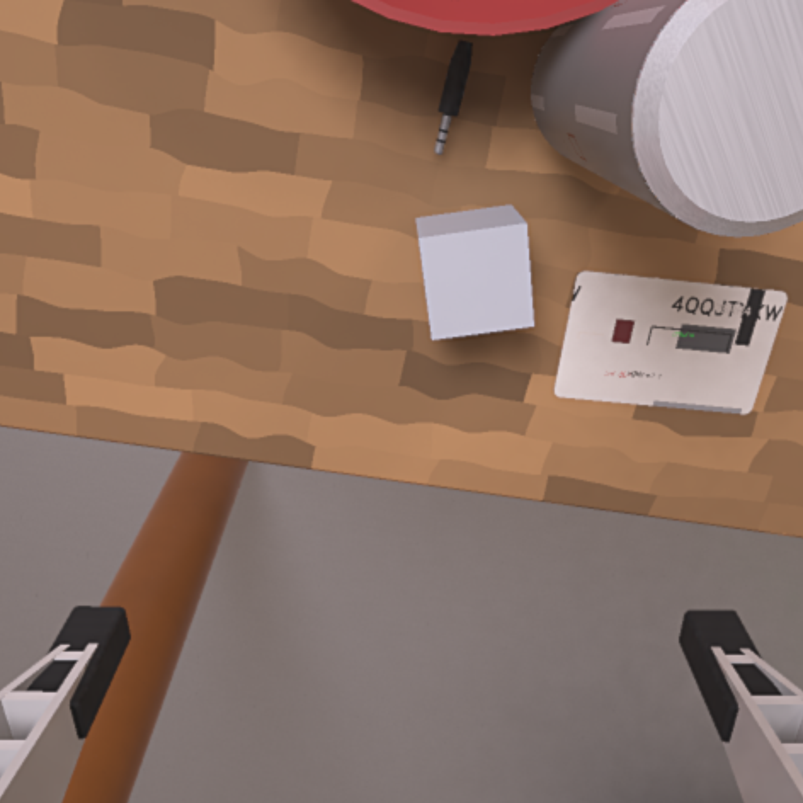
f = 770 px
If the hand keeps moving straight where it points, how far until the fingertips are level with the spot at (356,145)? (in meters) Tell me briefly.
Approx. 0.188 m.
Along the gripper's pointing direction, how far is the fingertip plane from the plug? (in meters) Tell me briefly.
0.182 m ahead.
lateral offset of the plug from the gripper fingers? (in meters) Tell me briefly.
Looks like 0.016 m to the right.
